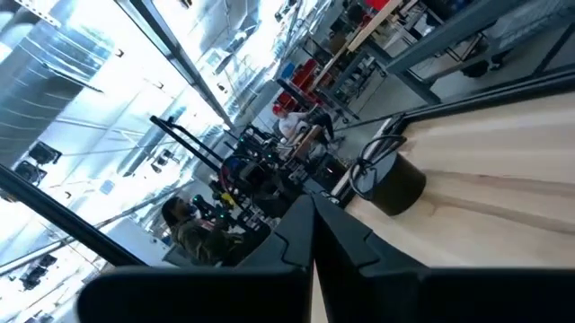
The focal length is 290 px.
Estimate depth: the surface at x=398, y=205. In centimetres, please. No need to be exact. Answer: About 52 cm.
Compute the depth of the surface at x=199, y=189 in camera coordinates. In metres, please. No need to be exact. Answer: 4.67 m.
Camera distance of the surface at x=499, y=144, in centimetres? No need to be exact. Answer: Roughly 42 cm from the viewpoint.
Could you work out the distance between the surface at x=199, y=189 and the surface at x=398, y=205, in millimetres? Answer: About 4466 mm, straight-line.
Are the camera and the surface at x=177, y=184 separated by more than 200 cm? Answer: Yep.
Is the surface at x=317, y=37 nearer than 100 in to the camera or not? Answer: Nope.
